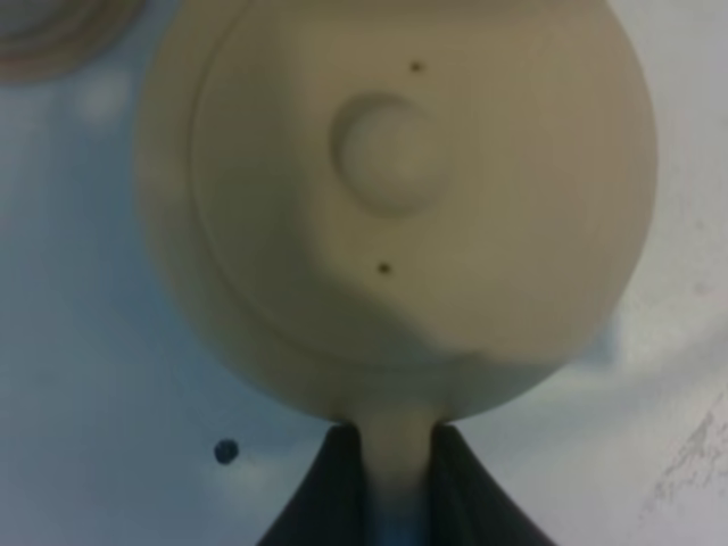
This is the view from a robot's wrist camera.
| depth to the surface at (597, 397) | 0.189 meters. |
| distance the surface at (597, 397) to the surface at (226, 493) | 0.104 meters. |
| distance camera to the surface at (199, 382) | 0.186 meters. |
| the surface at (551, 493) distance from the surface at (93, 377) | 0.129 meters. |
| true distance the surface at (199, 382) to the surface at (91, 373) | 0.029 meters. |
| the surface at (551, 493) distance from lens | 0.194 meters. |
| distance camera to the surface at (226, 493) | 0.189 meters. |
